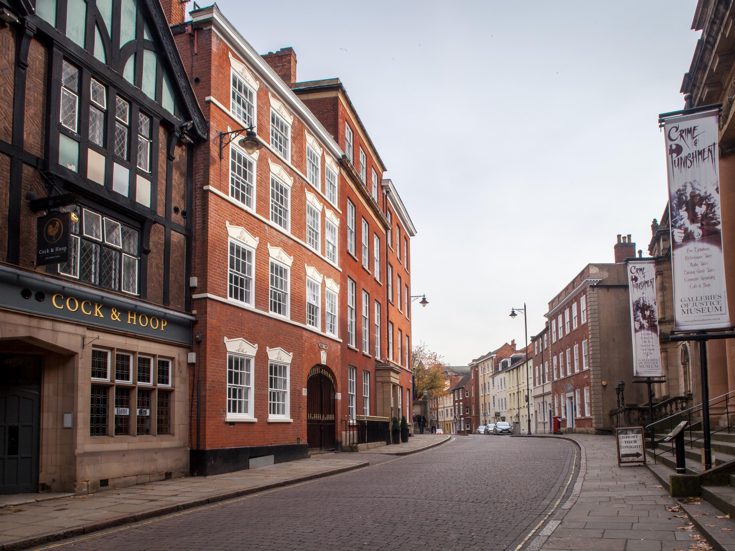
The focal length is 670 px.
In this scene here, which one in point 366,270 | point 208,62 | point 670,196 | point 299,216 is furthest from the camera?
point 366,270

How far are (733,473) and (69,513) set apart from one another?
399 inches

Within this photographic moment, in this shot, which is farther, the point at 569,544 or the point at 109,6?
the point at 109,6

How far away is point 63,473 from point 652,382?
52.7 feet

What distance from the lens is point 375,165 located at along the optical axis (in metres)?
36.3

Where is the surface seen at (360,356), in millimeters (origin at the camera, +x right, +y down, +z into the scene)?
(-329, 3643, 29938)

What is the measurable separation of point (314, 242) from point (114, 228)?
10.7m

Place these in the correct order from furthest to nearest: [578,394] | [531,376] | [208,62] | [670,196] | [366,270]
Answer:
1. [531,376]
2. [578,394]
3. [366,270]
4. [208,62]
5. [670,196]

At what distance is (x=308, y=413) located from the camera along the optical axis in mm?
23268

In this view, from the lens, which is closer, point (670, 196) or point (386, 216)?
point (670, 196)

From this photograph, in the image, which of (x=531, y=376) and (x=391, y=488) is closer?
(x=391, y=488)

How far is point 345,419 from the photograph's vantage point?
26189 mm

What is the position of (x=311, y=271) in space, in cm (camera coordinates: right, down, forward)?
(-197, -15, 2371)

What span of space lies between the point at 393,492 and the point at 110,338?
6.60 metres

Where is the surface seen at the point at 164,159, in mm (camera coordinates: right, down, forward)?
(-5046, -2879, 16631)

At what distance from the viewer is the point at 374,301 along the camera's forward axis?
3375 centimetres

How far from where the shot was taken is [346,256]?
2869 cm

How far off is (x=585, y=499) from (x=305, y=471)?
7899mm

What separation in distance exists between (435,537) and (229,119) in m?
13.8

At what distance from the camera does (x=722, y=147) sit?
658 inches

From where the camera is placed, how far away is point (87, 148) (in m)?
13.6

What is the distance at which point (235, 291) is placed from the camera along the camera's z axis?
1836 cm

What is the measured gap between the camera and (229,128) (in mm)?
18723
